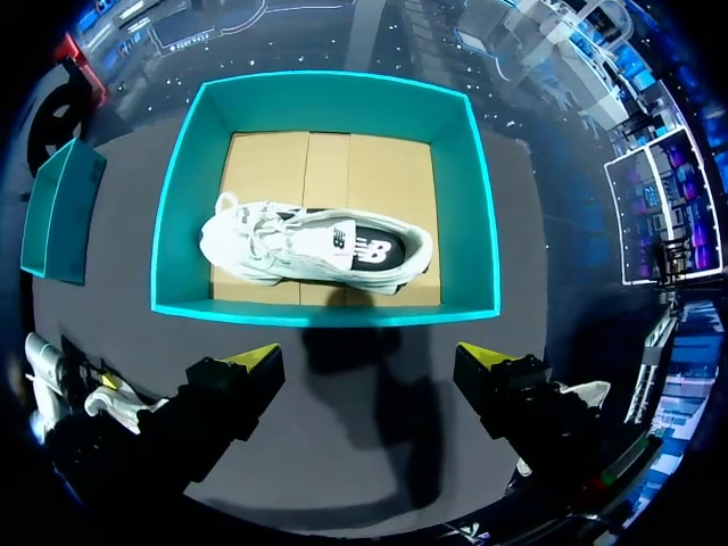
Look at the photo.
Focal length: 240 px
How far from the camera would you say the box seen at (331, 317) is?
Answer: The box seen at (331, 317) sits about 20.5 centimetres away.
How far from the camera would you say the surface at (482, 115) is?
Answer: The surface at (482, 115) sits about 43.5 centimetres away.
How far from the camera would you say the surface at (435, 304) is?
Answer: The surface at (435, 304) sits about 35.7 centimetres away.
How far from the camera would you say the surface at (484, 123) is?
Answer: The surface at (484, 123) sits about 43.1 centimetres away.
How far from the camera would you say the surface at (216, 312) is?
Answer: The surface at (216, 312) sits about 18.7 centimetres away.
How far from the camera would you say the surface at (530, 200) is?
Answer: The surface at (530, 200) sits about 42.7 centimetres away.
